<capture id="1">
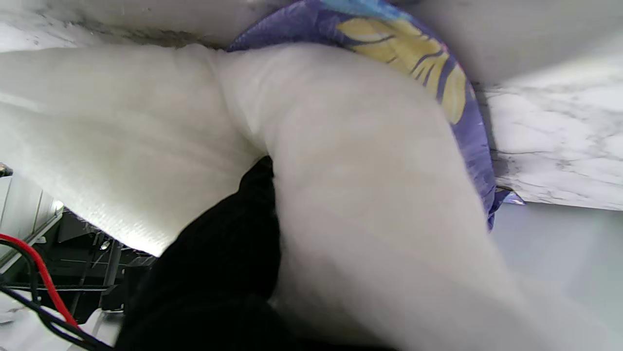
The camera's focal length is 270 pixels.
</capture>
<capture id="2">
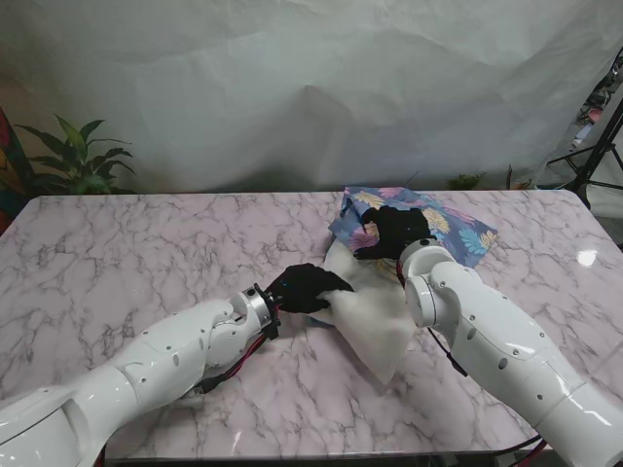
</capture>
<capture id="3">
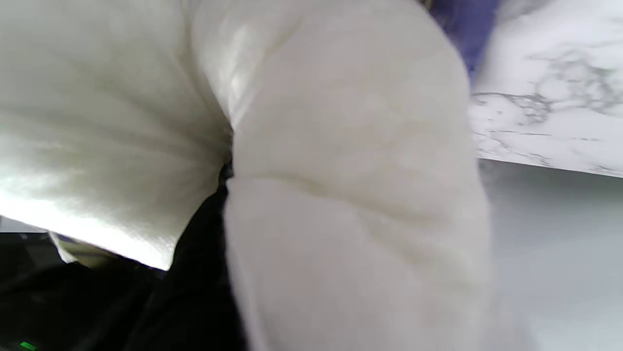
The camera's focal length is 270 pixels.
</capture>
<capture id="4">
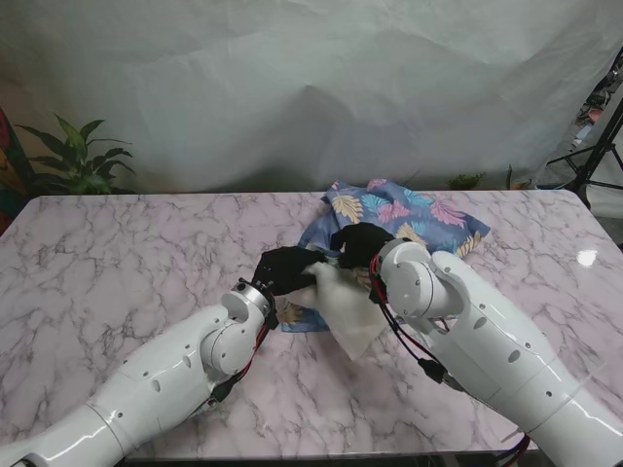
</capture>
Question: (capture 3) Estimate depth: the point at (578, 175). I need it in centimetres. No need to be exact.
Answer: 36 centimeters

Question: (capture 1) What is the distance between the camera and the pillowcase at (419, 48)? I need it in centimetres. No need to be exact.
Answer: 8 centimeters

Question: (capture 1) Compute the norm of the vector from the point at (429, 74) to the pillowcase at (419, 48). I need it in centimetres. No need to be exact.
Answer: 1 centimeter

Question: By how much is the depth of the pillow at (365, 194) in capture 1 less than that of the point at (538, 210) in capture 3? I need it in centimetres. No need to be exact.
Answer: 31 centimeters

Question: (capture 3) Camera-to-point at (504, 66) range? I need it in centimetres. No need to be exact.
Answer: 17 centimeters

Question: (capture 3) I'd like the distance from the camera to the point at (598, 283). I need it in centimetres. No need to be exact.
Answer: 33 centimeters

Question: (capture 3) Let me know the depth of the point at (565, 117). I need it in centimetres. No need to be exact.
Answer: 22 centimeters

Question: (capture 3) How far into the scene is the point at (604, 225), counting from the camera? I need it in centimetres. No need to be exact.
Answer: 34 centimeters

